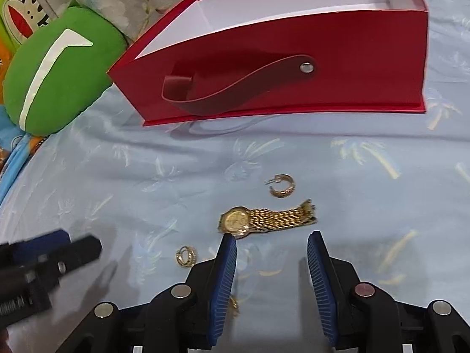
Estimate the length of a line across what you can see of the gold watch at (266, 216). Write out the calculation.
Actual span ≈ 6.5 cm
Endpoints: (218, 226), (315, 207)
Span in pixels = √((315 - 218)² + (226 - 207)²) = 99 px
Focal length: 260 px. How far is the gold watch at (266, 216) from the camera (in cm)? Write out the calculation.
Depth = focal length · actual span / span in pixels = 260 · 6.5 / 99 = 17.1 cm
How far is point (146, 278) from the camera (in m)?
0.162
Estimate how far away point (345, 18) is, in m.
0.149
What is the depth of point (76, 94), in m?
0.448
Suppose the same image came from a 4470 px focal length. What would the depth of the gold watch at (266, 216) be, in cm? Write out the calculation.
Depth = focal length · actual span / span in pixels = 4470 · 6.5 / 99 = 293.5 cm
